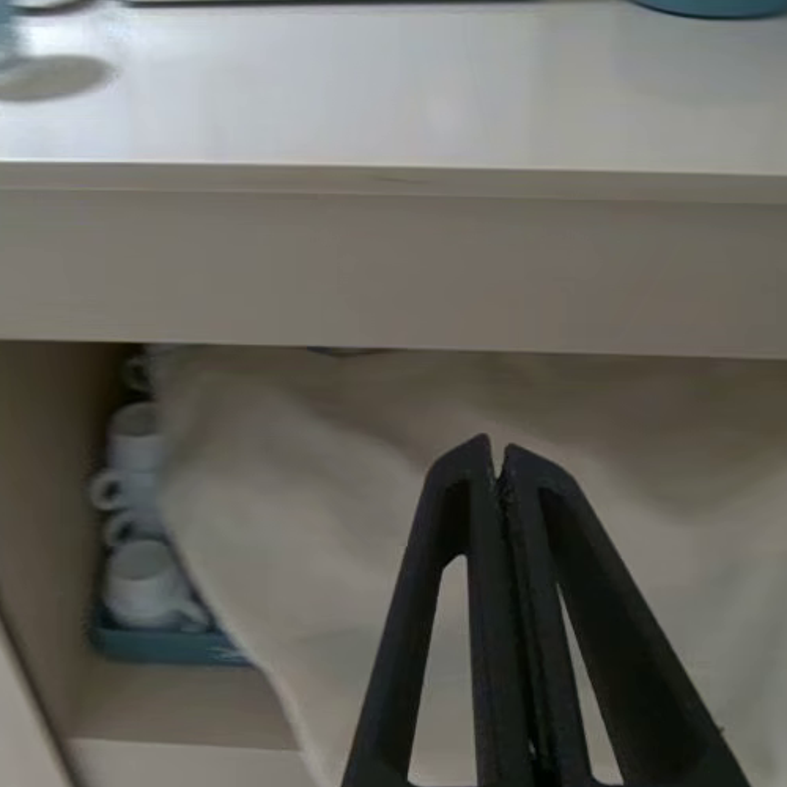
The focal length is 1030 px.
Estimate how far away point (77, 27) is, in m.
0.643
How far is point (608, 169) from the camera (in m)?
0.477
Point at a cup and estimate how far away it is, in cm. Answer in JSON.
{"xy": [145, 592], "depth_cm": 86.0}
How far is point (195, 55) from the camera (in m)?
0.600
